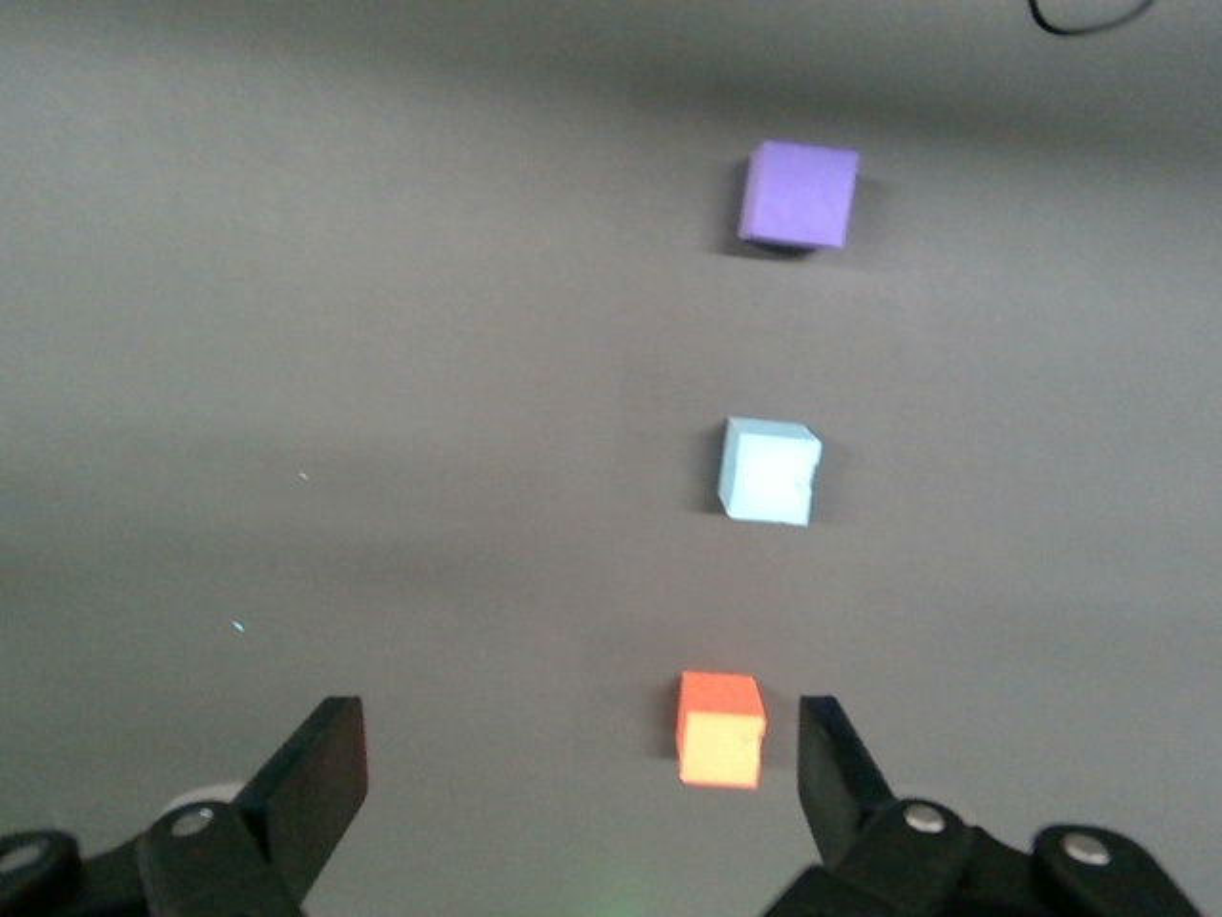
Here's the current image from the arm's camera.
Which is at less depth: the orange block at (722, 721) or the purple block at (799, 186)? the purple block
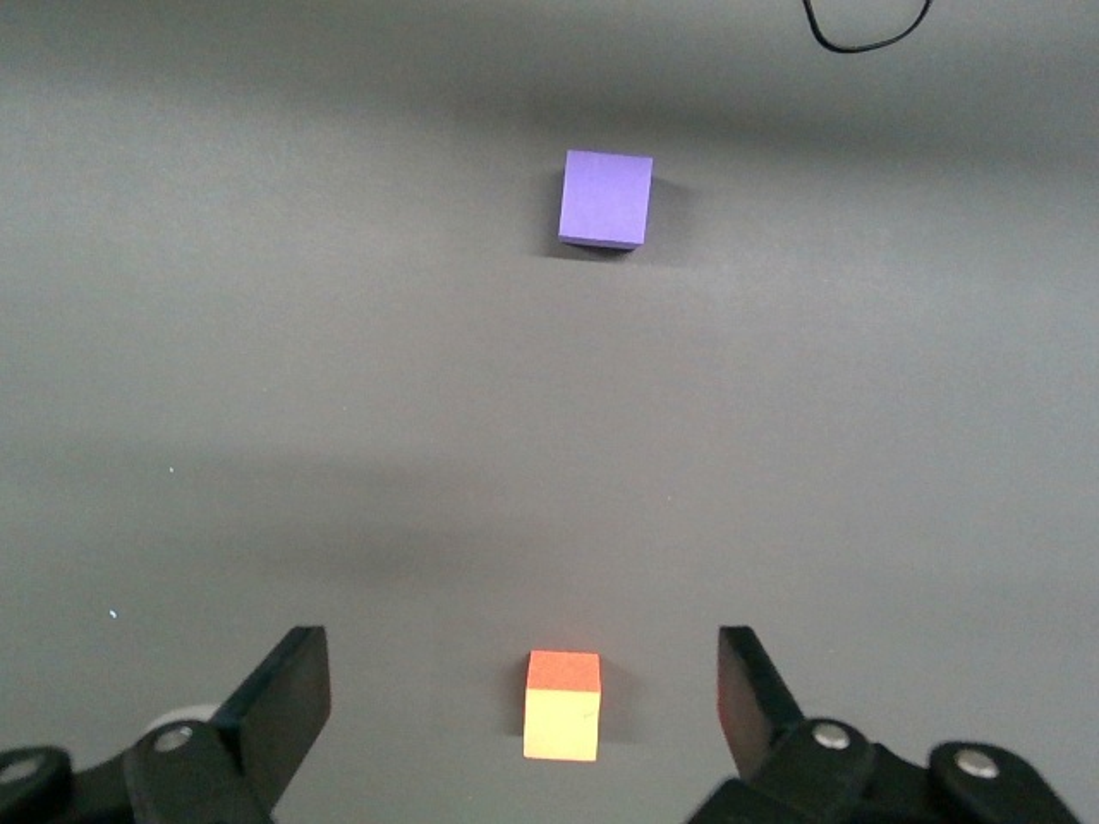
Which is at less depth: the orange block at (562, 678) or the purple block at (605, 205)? the purple block
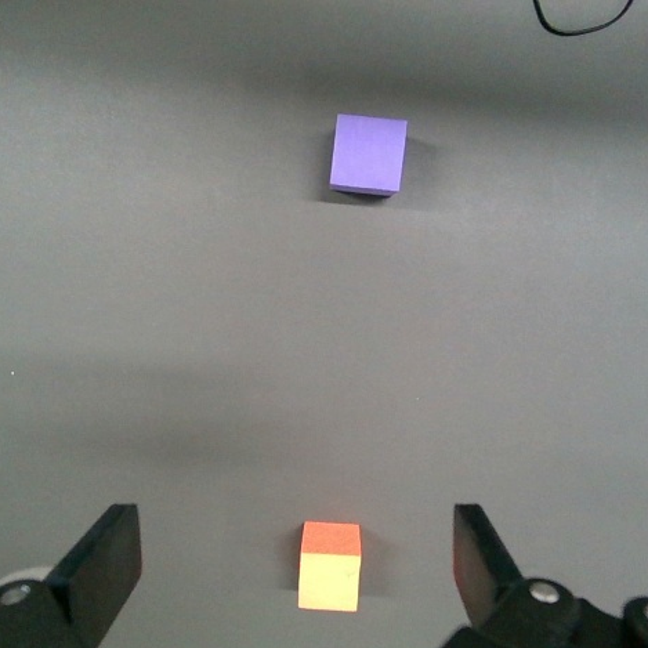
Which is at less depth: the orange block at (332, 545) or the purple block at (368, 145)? the purple block
